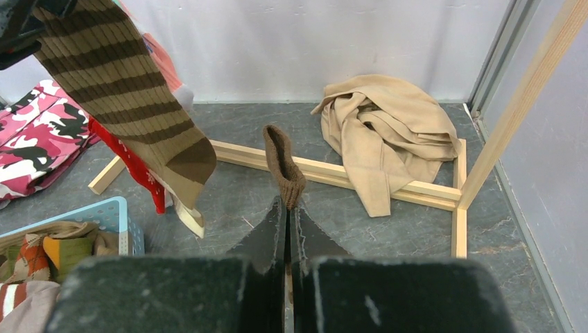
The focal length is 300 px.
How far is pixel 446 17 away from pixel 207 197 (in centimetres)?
51.8

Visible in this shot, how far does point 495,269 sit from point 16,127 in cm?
91.1

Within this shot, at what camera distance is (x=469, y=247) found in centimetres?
40.7

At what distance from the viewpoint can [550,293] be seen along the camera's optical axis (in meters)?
0.367

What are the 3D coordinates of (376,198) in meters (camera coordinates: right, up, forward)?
(0.123, -0.045, 0.440)

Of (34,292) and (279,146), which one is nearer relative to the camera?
(279,146)

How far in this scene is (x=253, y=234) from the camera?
0.095 meters

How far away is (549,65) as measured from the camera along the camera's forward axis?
9.88 inches

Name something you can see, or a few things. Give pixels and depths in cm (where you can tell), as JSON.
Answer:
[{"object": "brown-and-cream striped sock", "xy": [125, 90]}, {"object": "brown sock", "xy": [283, 166], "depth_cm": 13.8}, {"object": "tan cloth", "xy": [388, 125], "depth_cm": 50.7}]

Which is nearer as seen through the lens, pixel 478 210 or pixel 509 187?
pixel 478 210

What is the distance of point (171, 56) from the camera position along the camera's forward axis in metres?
0.641

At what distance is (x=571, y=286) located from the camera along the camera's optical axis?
378 millimetres

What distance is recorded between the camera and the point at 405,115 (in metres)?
0.517

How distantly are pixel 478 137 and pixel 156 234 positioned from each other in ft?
1.900

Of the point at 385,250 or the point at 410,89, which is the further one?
the point at 410,89

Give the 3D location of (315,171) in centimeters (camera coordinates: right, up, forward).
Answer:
(3.7, -0.6, 49.0)

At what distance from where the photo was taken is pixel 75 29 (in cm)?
15.6

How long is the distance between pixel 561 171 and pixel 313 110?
385mm
